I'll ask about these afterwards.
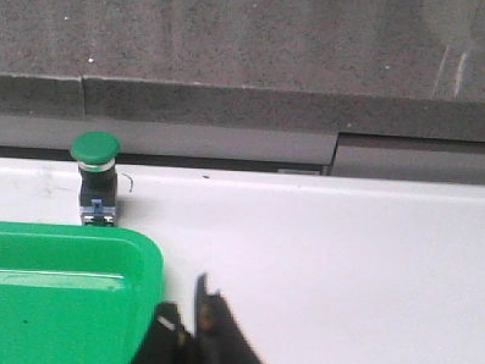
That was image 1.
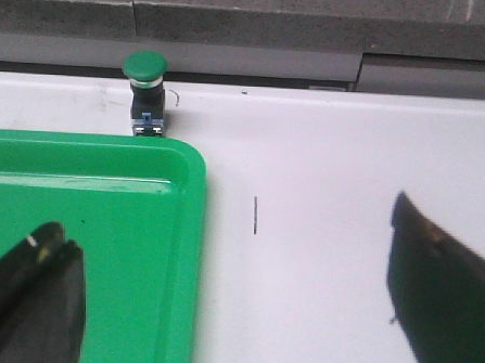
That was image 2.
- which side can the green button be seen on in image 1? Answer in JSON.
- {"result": "left"}
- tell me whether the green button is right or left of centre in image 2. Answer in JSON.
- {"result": "left"}
